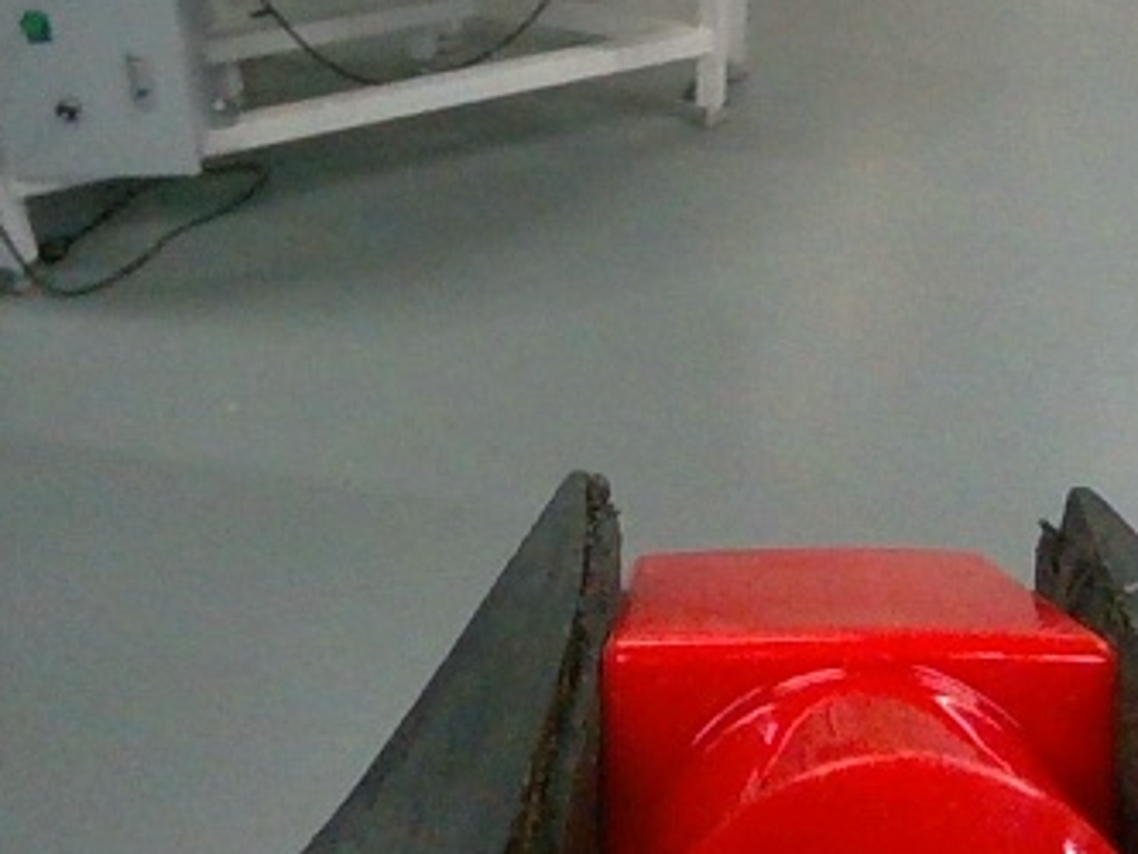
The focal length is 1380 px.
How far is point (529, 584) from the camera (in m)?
0.081
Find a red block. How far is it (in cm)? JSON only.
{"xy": [862, 797], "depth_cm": 6.6}
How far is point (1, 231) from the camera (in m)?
1.888
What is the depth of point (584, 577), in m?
0.085
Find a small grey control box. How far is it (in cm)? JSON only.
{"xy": [87, 12], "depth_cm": 175.1}
